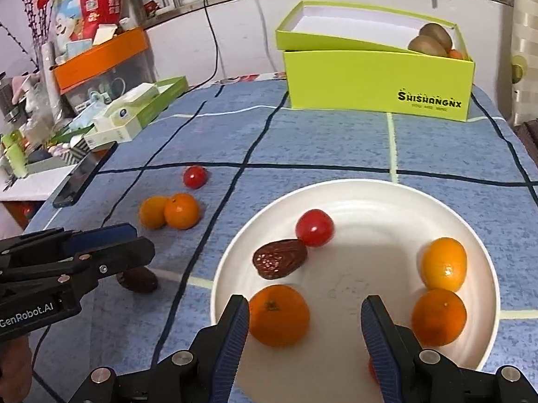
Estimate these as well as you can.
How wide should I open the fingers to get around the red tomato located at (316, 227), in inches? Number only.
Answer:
1
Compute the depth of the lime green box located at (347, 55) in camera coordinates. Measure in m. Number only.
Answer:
0.33
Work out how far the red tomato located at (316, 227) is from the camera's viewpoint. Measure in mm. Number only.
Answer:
213
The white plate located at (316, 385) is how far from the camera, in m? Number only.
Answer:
0.16
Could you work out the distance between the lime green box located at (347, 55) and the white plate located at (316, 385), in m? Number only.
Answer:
0.37
